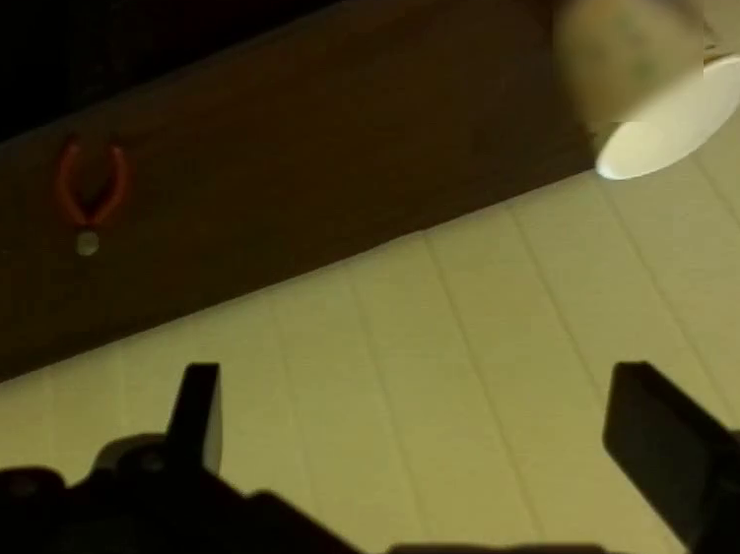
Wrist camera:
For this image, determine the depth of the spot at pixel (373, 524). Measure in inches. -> Around 23.6 inches
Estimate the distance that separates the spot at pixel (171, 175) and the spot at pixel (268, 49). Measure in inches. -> Around 5.1 inches
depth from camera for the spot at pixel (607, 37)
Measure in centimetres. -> Around 48.8 centimetres
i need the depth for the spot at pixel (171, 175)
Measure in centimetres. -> Around 54.0 centimetres
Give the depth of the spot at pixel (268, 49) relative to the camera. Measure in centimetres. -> Around 47.1 centimetres
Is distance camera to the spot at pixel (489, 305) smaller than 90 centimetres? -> Yep
